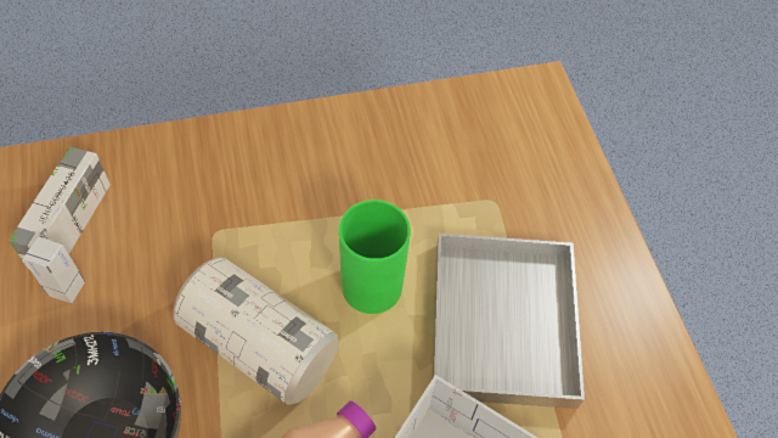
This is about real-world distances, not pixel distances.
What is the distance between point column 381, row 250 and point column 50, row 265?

~27cm

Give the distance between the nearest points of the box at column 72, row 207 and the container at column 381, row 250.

~24cm

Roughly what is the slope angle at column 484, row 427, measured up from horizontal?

~90 deg

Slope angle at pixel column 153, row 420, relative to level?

~38 deg

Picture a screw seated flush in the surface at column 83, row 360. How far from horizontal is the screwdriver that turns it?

~30 deg

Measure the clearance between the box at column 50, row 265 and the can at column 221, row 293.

~10cm

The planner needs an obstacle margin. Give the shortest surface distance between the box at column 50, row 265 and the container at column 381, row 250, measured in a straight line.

~22cm

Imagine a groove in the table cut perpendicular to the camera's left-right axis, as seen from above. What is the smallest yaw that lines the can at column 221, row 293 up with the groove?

~59 deg

